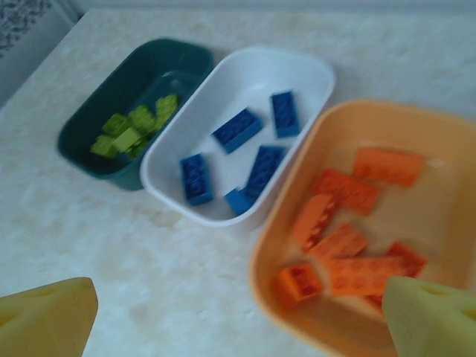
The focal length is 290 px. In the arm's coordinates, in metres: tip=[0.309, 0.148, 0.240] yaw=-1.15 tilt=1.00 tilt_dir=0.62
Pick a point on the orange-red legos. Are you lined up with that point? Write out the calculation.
Orange-red legos: pixel (346, 238)
Going straight down, the gripper lands at: (300, 325)
Error right in the picture ≈ 0.050 m
Error up in the picture ≈ 0.080 m
Picture right, in the arm's axes = (cos(yaw), sin(yaw)) = (cos(-1.15), sin(-1.15)) = (0.408, -0.913)
Picture up, in the arm's axes = (-sin(yaw), cos(yaw)) = (0.913, 0.408)
Move = error right × picture right + error up × picture up = 0.050 × (0.408, -0.913) + 0.080 × (0.913, 0.408) = (0.093, -0.013) m
New position = tip + move = (0.309, 0.148) + (0.093, -0.013) = (0.402, 0.135) m
Length of the move = √(0.093² + (-0.013)²) = 0.094 m
Lined up (within 0.02 m)? 0.094 ≥ 0.02, so no
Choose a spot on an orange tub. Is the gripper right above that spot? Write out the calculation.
Orange tub: pixel (387, 108)
Going straight down, the gripper lands at: (300, 325)
Error right in the picture ≈ 0.112 m
Error up in the picture ≈ 0.201 m
Picture right, in the arm's axes = (cos(yaw), sin(yaw)) = (cos(-1.15), sin(-1.15)) = (0.408, -0.913)
Picture up, in the arm's axes = (-sin(yaw), cos(yaw)) = (0.913, 0.408)
Move = error right × picture right + error up × picture up = 0.112 × (0.408, -0.913) + 0.201 × (0.913, 0.408) = (0.229, -0.020) m
New position = tip + move = (0.309, 0.148) + (0.229, -0.020) = (0.538, 0.128) m
Length of the move = √(0.229² + (-0.020)²) = 0.230 m
Lined up (within 0.02 m)? 0.230 ≥ 0.02, so no
